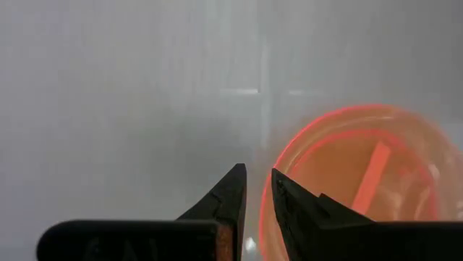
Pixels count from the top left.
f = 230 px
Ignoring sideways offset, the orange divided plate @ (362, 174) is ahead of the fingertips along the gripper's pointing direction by 5 cm.
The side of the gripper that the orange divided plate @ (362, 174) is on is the right.
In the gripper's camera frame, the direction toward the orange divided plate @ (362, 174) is down.
